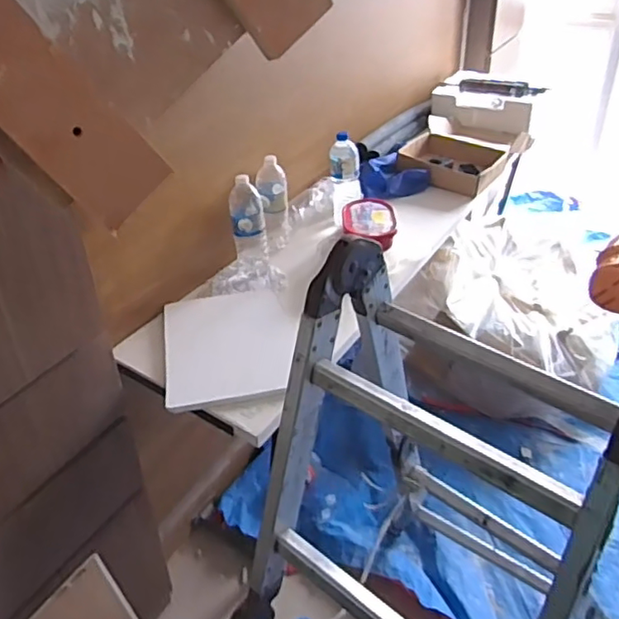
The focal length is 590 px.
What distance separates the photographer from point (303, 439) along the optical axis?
0.85 metres

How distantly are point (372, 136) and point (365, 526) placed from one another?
45.39 inches

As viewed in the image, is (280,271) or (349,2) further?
(349,2)

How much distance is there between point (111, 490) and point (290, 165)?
93.8cm

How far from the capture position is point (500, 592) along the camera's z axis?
1625 mm

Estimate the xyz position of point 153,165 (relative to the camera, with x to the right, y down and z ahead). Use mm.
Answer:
(-113, -104, 406)

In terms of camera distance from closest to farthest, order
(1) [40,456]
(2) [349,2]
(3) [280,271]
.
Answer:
(1) [40,456]
(3) [280,271]
(2) [349,2]

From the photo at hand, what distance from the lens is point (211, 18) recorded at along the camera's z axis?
0.41 metres

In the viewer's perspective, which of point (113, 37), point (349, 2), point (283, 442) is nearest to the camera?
point (113, 37)

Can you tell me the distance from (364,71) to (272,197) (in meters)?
0.62

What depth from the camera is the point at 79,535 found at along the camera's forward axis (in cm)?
118.9

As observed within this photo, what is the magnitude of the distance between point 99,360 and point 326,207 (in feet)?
2.62

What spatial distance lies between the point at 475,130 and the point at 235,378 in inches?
52.26

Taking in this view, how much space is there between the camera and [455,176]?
67.10 inches

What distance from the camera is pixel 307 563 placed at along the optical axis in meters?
0.90

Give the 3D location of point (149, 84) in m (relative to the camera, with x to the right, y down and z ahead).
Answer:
(-0.117, -0.164, 0.404)

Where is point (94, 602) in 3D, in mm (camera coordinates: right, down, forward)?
(-426, 567, 1218)

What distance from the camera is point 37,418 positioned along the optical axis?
3.302 feet

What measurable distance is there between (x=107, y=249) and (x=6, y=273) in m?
0.33

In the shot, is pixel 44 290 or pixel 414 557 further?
pixel 414 557

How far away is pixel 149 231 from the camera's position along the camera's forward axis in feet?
4.05

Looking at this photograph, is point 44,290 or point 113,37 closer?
point 113,37

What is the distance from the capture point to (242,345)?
4.016 ft
